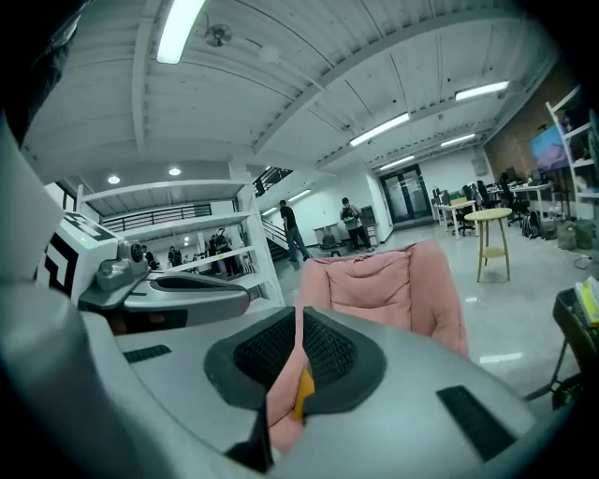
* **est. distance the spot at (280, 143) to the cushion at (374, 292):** 3.1 m.
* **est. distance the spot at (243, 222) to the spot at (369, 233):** 3.6 m.
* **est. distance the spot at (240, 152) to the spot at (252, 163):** 0.3 m.
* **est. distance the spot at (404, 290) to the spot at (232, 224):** 2.2 m.
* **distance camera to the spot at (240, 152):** 2.3 m.
